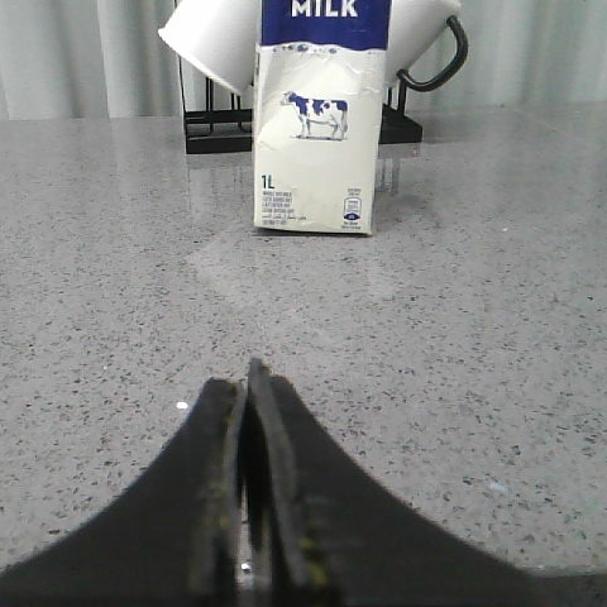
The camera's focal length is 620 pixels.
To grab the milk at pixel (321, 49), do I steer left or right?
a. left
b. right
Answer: b.
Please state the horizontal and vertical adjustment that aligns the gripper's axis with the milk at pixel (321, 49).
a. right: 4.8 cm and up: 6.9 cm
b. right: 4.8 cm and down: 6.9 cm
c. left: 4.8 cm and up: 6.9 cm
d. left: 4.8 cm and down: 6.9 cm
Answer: a.
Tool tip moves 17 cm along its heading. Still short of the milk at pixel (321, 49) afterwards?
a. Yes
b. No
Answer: a.
